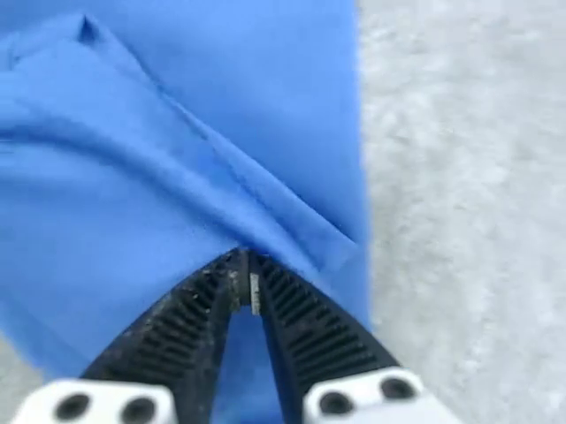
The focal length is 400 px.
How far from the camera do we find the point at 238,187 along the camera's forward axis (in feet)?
0.434

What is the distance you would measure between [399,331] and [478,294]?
39 millimetres

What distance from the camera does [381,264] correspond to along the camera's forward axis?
16.3 cm

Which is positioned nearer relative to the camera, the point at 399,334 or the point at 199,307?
the point at 199,307

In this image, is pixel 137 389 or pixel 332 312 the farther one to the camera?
pixel 332 312

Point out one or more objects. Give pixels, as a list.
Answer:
- blue shirt (176, 160)

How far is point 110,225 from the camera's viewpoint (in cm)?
12.6

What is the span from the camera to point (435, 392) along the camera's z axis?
19.6 centimetres

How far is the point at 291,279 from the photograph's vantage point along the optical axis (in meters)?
0.114

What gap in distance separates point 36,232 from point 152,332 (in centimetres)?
5.6

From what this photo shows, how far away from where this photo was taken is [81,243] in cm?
12.4

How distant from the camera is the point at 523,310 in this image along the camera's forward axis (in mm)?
187

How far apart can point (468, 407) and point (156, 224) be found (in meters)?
0.184

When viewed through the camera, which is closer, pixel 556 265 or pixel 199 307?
pixel 199 307

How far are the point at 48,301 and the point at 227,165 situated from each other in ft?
0.231

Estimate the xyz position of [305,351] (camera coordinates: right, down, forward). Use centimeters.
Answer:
(0.6, 3.3, 9.0)

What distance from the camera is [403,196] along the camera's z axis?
15.6 cm

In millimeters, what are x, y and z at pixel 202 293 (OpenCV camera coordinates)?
(-20, 24, 109)
